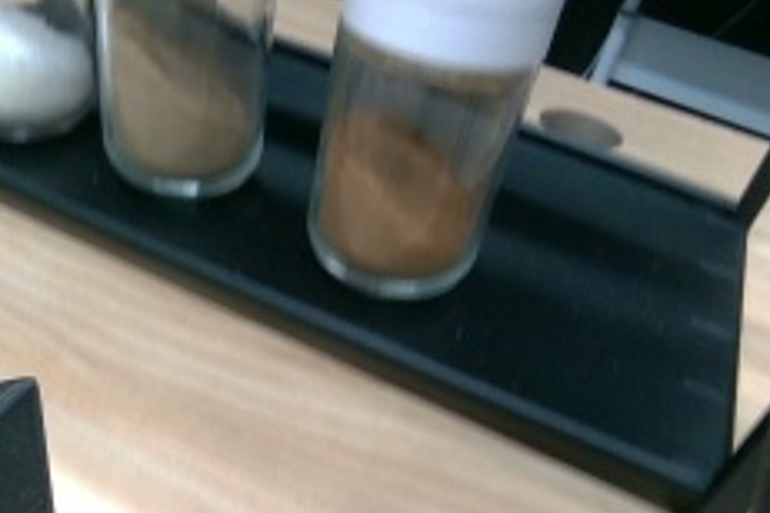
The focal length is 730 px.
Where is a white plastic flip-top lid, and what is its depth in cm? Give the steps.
Pixel: (458, 11)
Endpoints: (345, 13), (558, 13)
Apparent size = 558 - 345 = 213 px
Actual size ~ 5.5 cm
Distance from the camera = focal length * actual size / apparent size = 730 * 5.5 / 213 = 18.8 cm
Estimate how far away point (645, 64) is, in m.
1.69
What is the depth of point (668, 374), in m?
0.24
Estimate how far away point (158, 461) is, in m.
0.19
